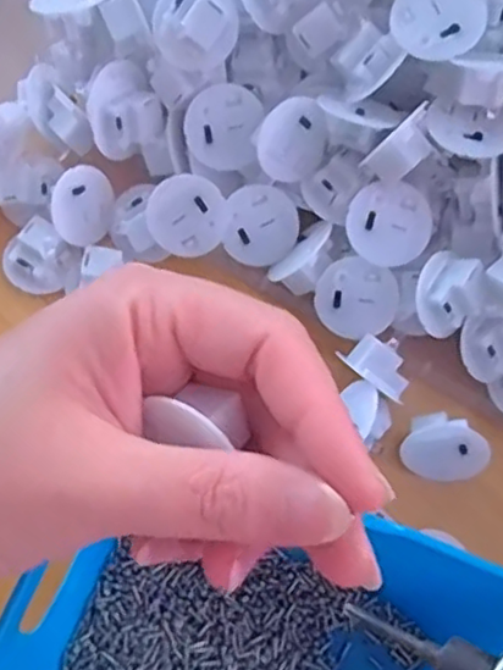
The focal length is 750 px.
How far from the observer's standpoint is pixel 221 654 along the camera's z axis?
0.857ft

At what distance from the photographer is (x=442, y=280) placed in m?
0.289

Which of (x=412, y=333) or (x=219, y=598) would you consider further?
(x=412, y=333)

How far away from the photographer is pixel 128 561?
0.269 m

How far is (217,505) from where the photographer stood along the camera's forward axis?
0.151 meters

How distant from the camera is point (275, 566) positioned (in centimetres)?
28.0

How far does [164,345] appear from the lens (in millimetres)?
167

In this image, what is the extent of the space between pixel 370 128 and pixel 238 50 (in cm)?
6.9

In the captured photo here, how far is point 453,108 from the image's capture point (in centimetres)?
29.5

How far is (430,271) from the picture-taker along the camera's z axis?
0.955ft

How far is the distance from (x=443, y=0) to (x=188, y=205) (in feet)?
0.397

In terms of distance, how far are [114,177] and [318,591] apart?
0.191 m

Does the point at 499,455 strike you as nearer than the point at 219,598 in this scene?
No

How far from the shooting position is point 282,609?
273 millimetres

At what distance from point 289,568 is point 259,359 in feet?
0.479

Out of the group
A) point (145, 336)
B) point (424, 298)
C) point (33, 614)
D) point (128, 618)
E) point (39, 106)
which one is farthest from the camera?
point (39, 106)

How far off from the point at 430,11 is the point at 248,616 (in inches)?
9.09

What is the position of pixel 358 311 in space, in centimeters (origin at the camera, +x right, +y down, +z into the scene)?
(4.3, -0.9, 30.6)

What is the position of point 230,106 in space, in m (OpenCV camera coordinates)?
(-0.009, -0.093, 0.311)

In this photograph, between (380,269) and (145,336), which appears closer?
(145,336)

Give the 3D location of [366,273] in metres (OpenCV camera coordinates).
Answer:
(0.045, -0.024, 0.302)

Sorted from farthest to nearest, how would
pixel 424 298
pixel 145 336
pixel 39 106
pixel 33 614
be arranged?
pixel 39 106 > pixel 424 298 > pixel 33 614 > pixel 145 336

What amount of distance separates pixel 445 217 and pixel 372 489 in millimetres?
186
